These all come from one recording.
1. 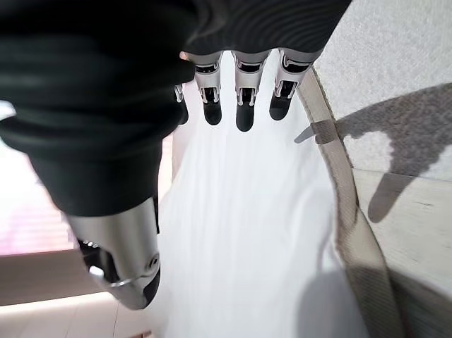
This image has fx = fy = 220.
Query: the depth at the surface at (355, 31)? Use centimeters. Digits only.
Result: 21
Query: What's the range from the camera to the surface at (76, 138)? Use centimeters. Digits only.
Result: 5
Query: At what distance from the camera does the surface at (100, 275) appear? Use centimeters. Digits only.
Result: 8
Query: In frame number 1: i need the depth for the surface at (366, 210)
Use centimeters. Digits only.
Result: 22
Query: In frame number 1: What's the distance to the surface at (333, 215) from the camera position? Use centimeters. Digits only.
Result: 23
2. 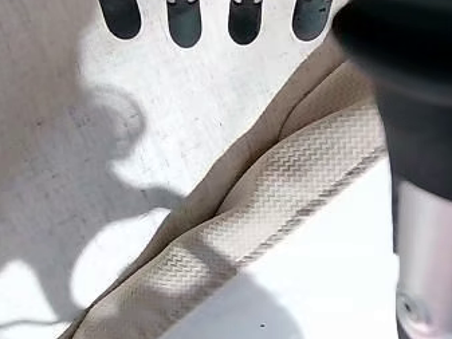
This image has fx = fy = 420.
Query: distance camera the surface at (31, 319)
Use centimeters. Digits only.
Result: 25
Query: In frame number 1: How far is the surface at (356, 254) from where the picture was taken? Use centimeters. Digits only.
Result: 21
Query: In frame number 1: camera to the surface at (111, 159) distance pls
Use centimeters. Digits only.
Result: 6
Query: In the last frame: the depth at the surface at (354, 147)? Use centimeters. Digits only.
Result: 22
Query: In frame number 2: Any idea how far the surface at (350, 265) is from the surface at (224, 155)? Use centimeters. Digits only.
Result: 10
